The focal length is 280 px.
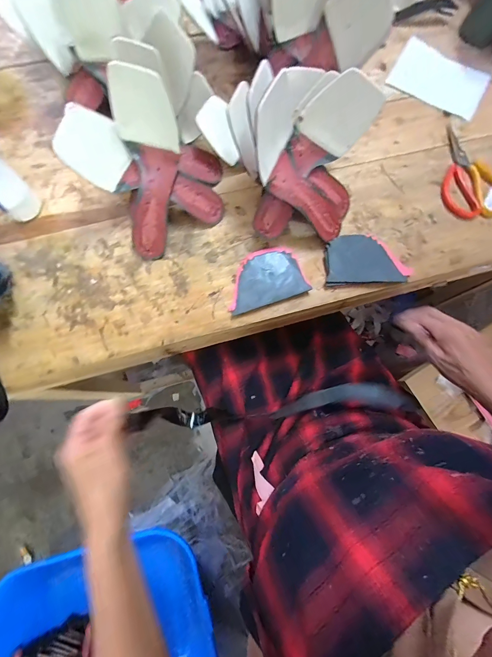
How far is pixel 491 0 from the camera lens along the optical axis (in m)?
0.596

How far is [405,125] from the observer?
566 mm

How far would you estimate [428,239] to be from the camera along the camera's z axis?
0.491m

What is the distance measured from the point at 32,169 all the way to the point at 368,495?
0.688 m

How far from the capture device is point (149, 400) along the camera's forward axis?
1062mm

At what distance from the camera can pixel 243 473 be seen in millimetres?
453

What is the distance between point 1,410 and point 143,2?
2.144ft

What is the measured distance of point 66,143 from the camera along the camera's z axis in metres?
0.378

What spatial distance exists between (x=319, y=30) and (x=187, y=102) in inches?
9.17

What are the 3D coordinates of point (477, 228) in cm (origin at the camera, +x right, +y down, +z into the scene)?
(40.0, -17.3, 48.9)

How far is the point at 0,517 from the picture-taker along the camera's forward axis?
0.969 metres

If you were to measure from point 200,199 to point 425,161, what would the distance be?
1.406ft

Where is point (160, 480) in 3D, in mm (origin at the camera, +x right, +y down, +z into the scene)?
(-306, 547, 1024)

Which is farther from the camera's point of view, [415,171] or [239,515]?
[415,171]

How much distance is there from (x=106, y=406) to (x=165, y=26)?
1.744ft

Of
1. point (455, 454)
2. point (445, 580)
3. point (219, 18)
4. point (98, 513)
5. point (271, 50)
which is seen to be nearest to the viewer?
point (445, 580)

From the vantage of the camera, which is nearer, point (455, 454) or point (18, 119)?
point (455, 454)

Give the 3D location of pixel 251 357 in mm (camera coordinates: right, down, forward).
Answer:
(11, 55, 544)

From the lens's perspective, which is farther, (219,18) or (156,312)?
(219,18)

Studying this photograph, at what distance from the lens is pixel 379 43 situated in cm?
43.1

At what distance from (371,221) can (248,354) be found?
1.060ft

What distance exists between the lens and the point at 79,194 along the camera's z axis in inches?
19.67

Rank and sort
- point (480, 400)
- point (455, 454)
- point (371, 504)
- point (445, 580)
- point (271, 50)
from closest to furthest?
point (445, 580) → point (371, 504) → point (455, 454) → point (480, 400) → point (271, 50)
